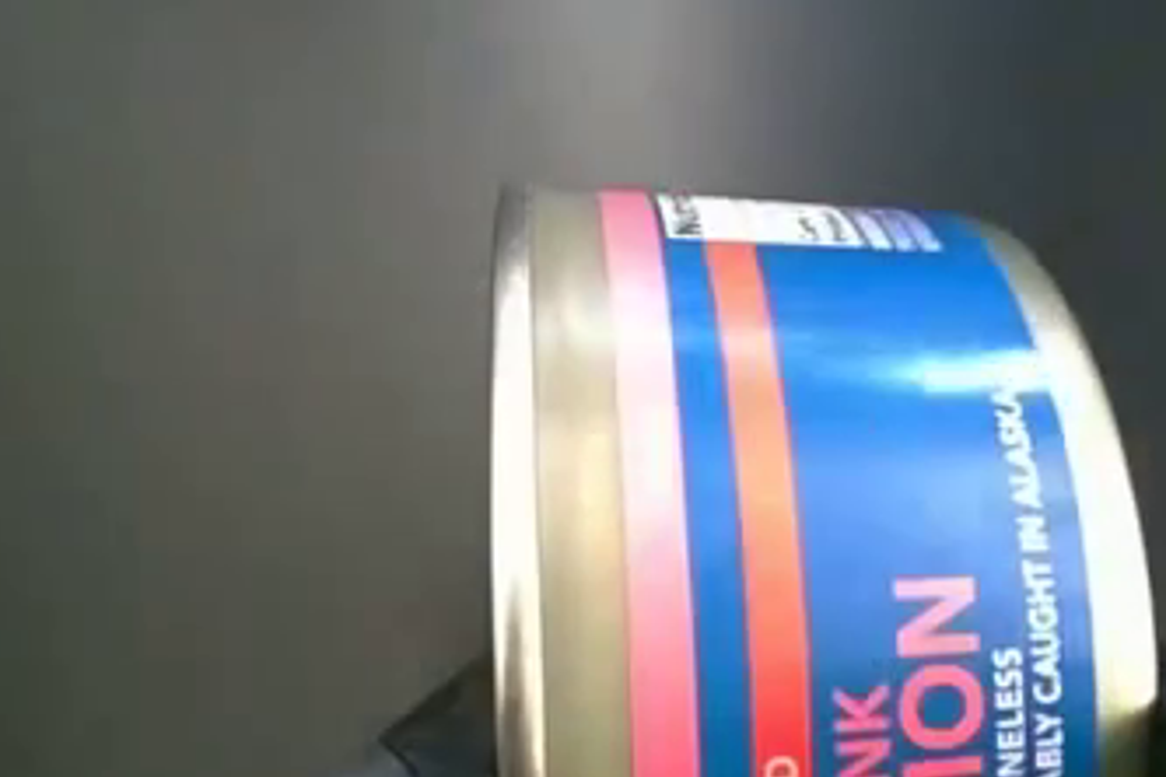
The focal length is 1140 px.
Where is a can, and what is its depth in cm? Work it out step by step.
Pixel: (821, 586)
Opposite edges: (498, 633), (1150, 633)
Size in pixels = 1150 - 498 = 652 px
Actual size: about 4.5 cm
Depth = focal length * actual size / size in pixels = 1140 * 4.5 / 652 = 7.9 cm
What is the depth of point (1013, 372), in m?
0.08
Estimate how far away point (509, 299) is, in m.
0.08
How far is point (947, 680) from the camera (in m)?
0.08
